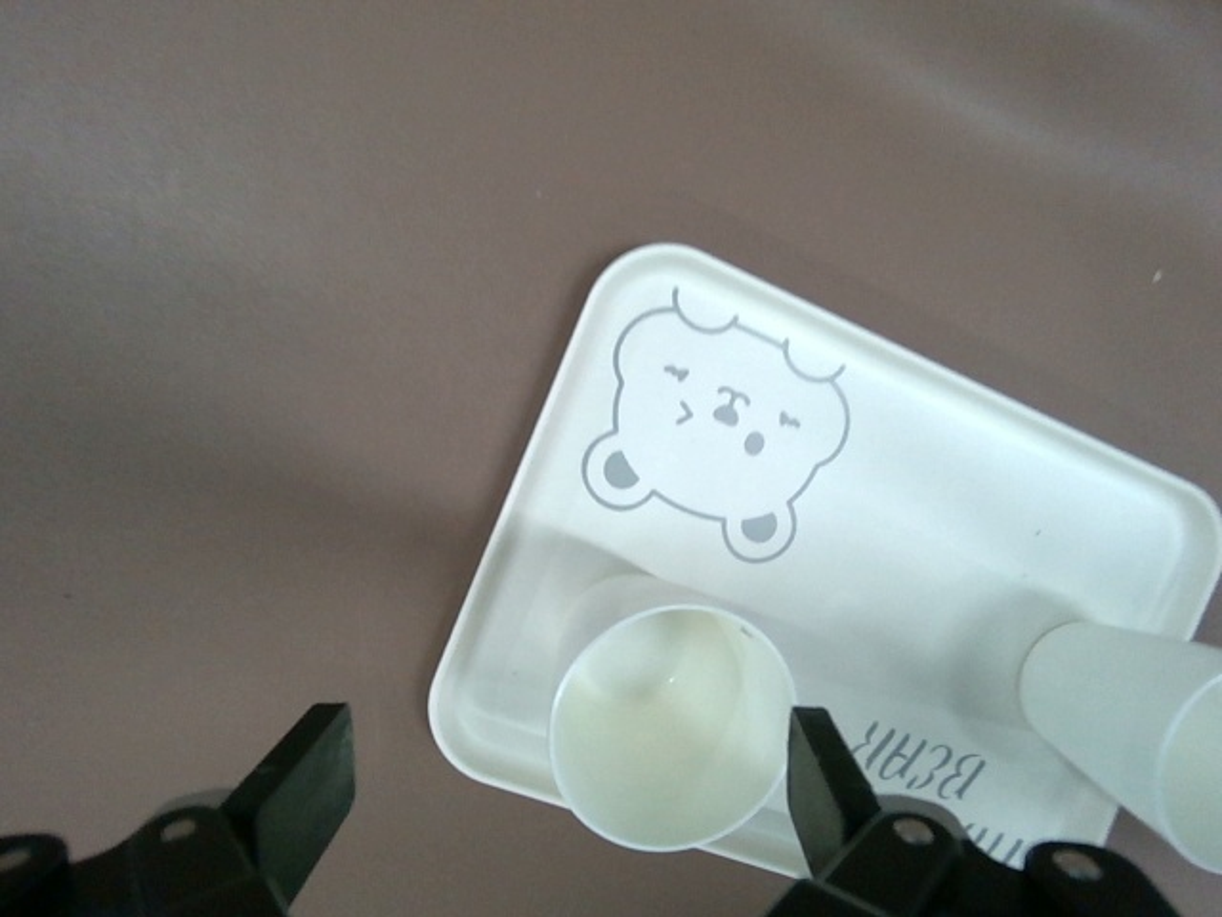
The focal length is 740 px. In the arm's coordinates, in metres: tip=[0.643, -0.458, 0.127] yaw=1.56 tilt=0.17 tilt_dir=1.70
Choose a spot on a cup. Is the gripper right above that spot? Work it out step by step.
Cup: pixel (673, 723)
Spot straight below the gripper: (554, 677)
Gap right in the image ≈ 0.048 m
Gap up in the image ≈ -0.043 m
Image right, in the arm's axes = (cos(yaw), sin(yaw)) = (cos(1.56), sin(1.56)) = (0.011, 1.000)
Image up, in the arm's axes = (-sin(yaw), cos(yaw)) = (-1.000, 0.011)
Move = gap right × image right + gap up × image up = 0.048 × (0.011, 1.000) + (-0.043) × (-1.000, 0.011) = (0.044, 0.048) m
Goal = tip + move = (0.643, -0.458) + (0.044, 0.048) = (0.687, -0.410) m
Distance to move = √(0.044² + 0.048²) = 0.065 m
Lined up (within 0.02 m)? 0.065 ≥ 0.02, so no
